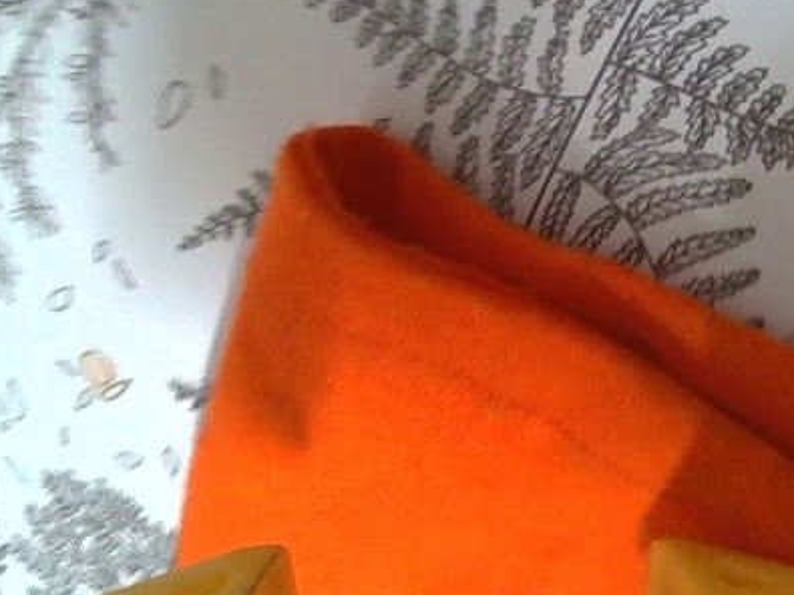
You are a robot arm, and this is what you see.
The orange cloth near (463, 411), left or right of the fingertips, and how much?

left by 1 mm

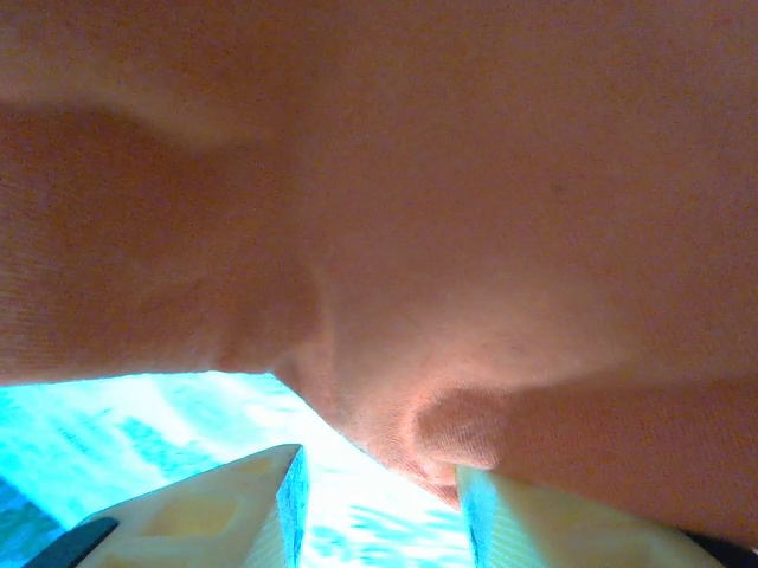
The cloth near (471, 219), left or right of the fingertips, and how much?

right by 10 mm

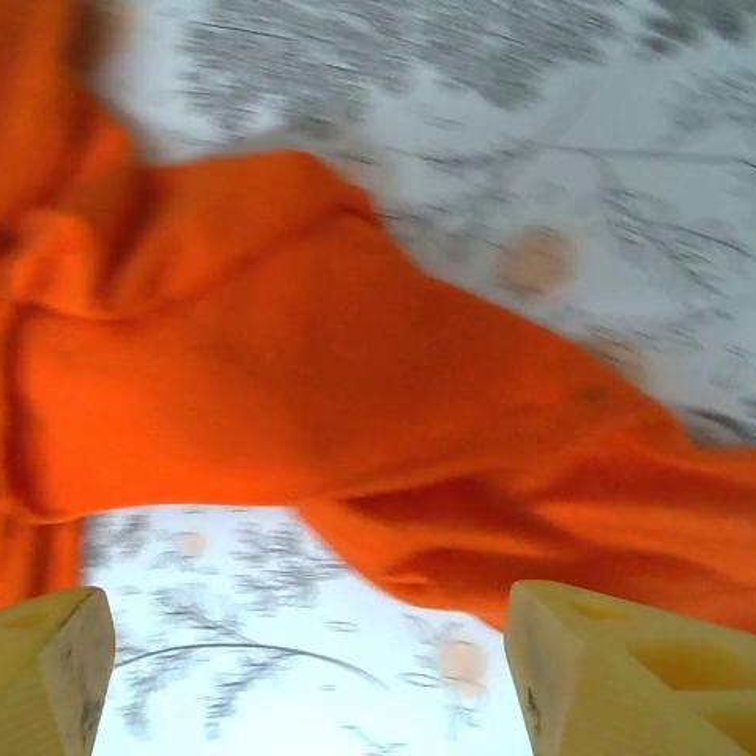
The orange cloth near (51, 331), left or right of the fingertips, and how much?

left by 76 mm

